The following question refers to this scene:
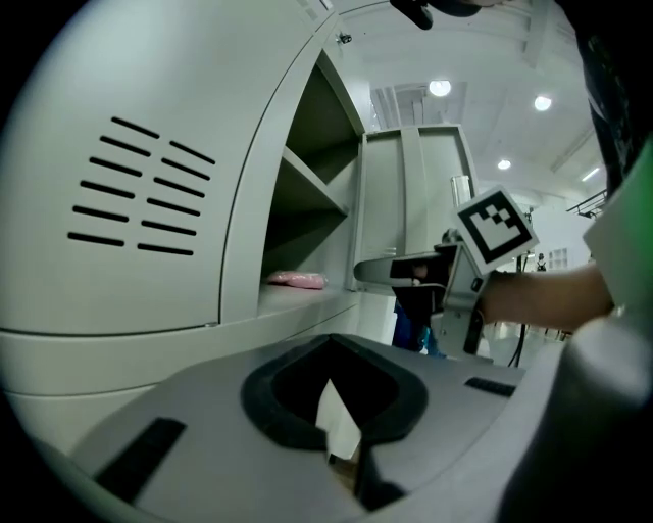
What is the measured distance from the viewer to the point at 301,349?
3.11 inches

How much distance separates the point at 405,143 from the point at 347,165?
17.6 centimetres

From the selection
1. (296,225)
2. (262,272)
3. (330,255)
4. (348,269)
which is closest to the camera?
(348,269)

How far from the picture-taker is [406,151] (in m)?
0.293

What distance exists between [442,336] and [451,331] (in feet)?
0.035

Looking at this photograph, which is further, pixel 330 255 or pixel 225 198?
pixel 330 255

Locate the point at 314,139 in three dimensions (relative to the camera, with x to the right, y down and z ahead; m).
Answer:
(-0.041, -0.381, 0.408)

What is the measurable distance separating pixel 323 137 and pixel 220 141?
44.6cm

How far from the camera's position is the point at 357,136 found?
0.362 m

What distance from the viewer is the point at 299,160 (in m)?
0.216

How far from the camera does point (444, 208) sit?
0.262 metres

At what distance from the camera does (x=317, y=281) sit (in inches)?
11.93

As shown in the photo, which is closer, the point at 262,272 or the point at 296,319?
the point at 296,319

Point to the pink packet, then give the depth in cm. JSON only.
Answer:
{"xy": [296, 278], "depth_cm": 30.1}

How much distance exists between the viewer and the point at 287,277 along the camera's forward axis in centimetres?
30.2

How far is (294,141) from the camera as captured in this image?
1.391ft

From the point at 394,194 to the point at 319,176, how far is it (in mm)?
261

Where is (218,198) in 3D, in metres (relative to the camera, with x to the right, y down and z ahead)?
(-0.067, -0.038, 0.080)
